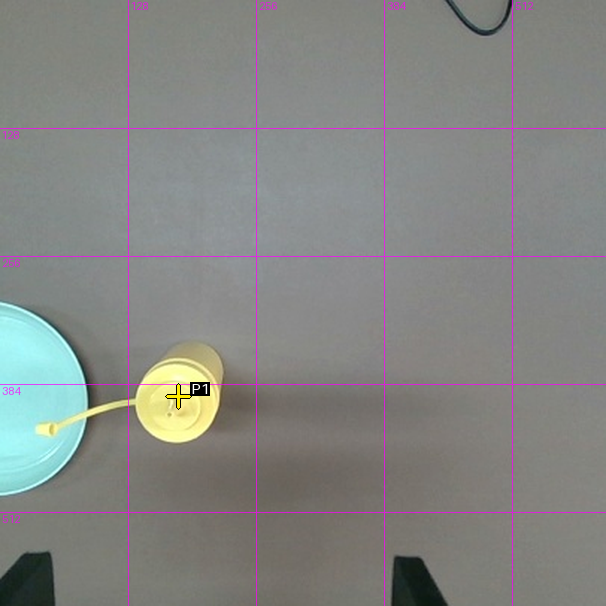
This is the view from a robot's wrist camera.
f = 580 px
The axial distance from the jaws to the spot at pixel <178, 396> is 268 mm.
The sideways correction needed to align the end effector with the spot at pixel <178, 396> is 52 mm to the left.
